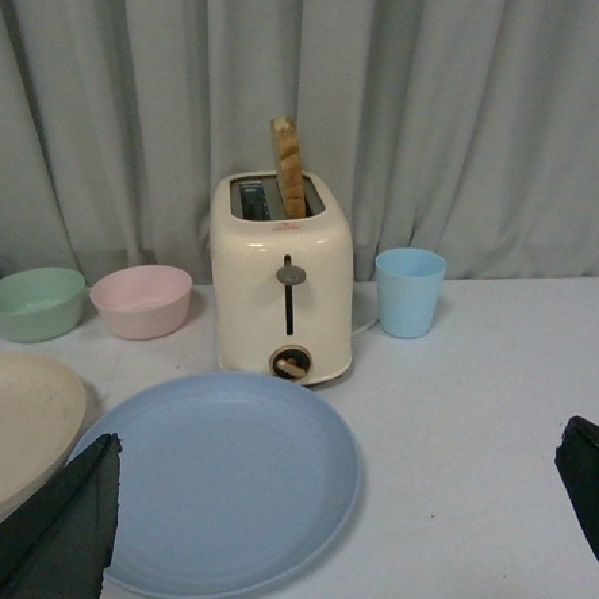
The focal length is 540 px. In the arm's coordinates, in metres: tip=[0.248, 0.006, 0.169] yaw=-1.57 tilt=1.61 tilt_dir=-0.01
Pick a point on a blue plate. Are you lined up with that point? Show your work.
Blue plate: pixel (241, 464)
Where the gripper would land if it went straight down: below the image
Error right in the image ~ -0.041 m
Error up in the image ~ 0.254 m
Image right, in the arm's axes = (cos(yaw), sin(yaw)) = (cos(-1.57), sin(-1.57)) = (0.001, -1.000)
Image up, in the arm's axes = (-sin(yaw), cos(yaw)) = (1.000, 0.001)
Move = error right * image right + error up * image up = -0.041 * (0.001, -1.000) + 0.254 * (1.000, 0.001) = (0.254, 0.041) m
Goal = tip + move = (0.248, 0.006) + (0.254, 0.041) = (0.502, 0.047) m
Length of the move = sqrt(0.254**2 + 0.041**2) = 0.257 m
Lined up (within 0.02 m)? 0.257 >= 0.02, so no
